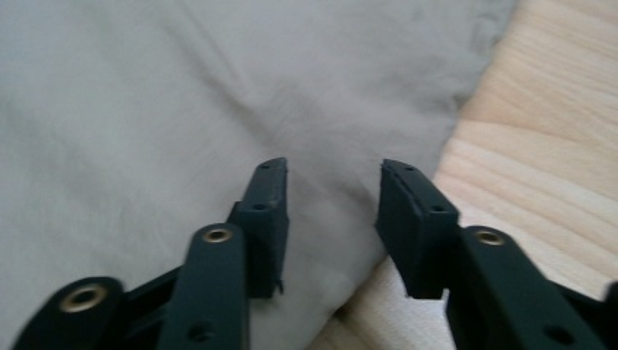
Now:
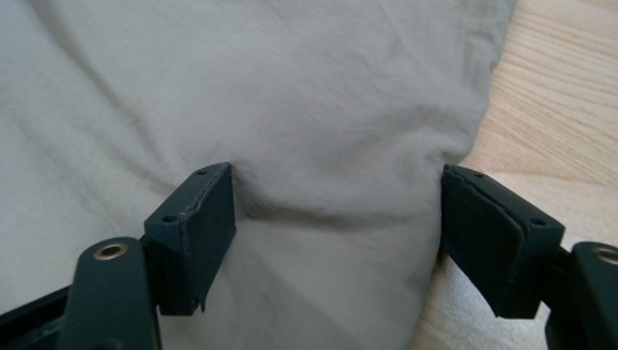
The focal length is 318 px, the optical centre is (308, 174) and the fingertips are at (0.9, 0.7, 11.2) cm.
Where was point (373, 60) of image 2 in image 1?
[400, 20]
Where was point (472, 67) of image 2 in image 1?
[479, 38]
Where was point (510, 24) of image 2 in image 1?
[514, 17]
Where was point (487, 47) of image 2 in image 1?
[492, 26]
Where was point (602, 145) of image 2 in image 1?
[581, 114]
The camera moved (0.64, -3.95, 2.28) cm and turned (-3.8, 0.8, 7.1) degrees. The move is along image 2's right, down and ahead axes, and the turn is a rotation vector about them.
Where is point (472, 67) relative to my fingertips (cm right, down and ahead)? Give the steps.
In image 1: (479, 38)
Lens distortion: small
Without the rotation = (479, 38) rotated by (3.8, -0.8, -7.1) degrees = (459, -7)
Parallax in y = -7 − 67 = -74 px
Pixels from centre = -7 − 174 = -181 px
Depth = (focal length × move down − pixels from centre × move ahead) ÷ parallax = (318 × (-3.95) − (-181) × 2.28) ÷ (-74) = (-1256.1 − (-412.68)) ÷ (-74) = -843.42 ÷ (-74) = 11.4 cm
Right of the camera = (x − centre x) × depth ÷ focal length = (472 − 308) × 11.4 ÷ 318 = 5.9 cm
Down from the camera = (y − centre y) × depth ÷ focal length = (67 − 174) × 11.4 ÷ 318 = -3.8 cm
From the fingertips = (right, down, depth) − fingertips = (5.9, -3.8, 11.4) − (0.9, 0.7, 11.2) = (5.0, -4.5, 0.2) cm
Between the fingers? no
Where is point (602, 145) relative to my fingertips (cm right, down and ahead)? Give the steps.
In image 1: (581, 114)
Lens distortion: small
Without the rotation = (581, 114) rotated by (3.8, -0.8, -7.1) degrees = (567, 59)
Parallax in y = 59 − 145 = -86 px
Pixels from centre = 59 − 174 = -115 px
Depth = (focal length × move down − pixels from centre × move ahead) ÷ parallax = (318 × (-3.95) − (-115) × 2.28) ÷ (-86) = (-1256.1 − (-262.2)) ÷ (-86) = -993.9 ÷ (-86) = 11.6 cm
Right of the camera = (x − centre x) × depth ÷ focal length = (602 − 308) × 11.6 ÷ 318 = 10.7 cm
Down from the camera = (y − centre y) × depth ÷ focal length = (145 − 174) × 11.6 ÷ 318 = -1.1 cm
From the fingertips = (right, down, depth) − fingertips = (10.7, -1.1, 11.6) − (0.9, 0.7, 11.2) = (9.8, -1.8, 0.4) cm
Between the fingers? no
